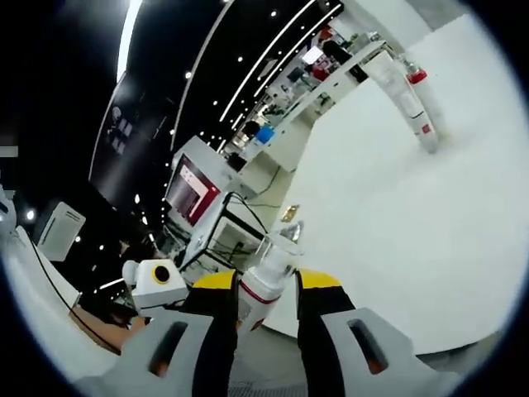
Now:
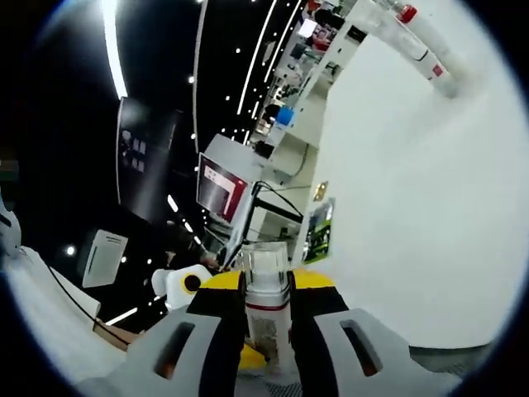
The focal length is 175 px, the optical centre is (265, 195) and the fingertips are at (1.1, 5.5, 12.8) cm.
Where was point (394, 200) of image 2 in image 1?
[362, 230]
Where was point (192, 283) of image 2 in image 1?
[162, 274]
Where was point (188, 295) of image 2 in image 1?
[159, 285]
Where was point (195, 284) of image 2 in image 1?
[164, 275]
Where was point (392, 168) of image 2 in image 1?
[364, 202]
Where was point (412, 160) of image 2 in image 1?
[385, 198]
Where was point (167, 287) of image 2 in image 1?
[137, 276]
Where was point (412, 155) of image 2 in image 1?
[386, 194]
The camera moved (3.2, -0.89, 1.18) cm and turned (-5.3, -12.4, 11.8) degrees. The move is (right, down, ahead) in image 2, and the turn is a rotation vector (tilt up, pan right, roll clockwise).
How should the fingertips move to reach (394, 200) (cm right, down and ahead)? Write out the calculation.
In image 1: (362, 230)
Lens distortion: too large to triangulate
Estimated depth ≈ 21.8 cm
Right of the camera ≈ 20.0 cm
Down from the camera ≈ 0.9 cm
Offset = (right, down, depth) − fingertips = (20.0, 0.9, 21.8) − (1.1, 5.5, 12.8) = (18.9, -4.6, 9.0) cm
Would closing now pinch that exact spot? no
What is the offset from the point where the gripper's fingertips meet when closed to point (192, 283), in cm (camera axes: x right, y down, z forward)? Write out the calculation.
In image 1: (162, 274)
Lens distortion: noticeable, but triangulation still works here
With the camera's turn undone = (162, 274) rotated by (5.3, 12.4, -11.8) degrees = (224, 263)
Disparity in x = 224 − 192 = 32 px
Pixels from centre = 224 − 265 = -41 px
Depth = (focal length × move right − pixels from centre × move ahead) ÷ disparity = (175 × 3.2 − (-41) × 1.18) ÷ 32 = (560 − (-48.38)) ÷ 32 = 608.38 ÷ 32 = 19.0 cm
Right of the camera ≈ -9.5 cm
Down from the camera ≈ 11.3 cm
Offset = (right, down, depth) − fingertips = (-9.5, 11.3, 19.0) − (1.1, 5.5, 12.8) = (-10.6, 5.8, 6.2) cm
Would closing now pinch that exact spot? no
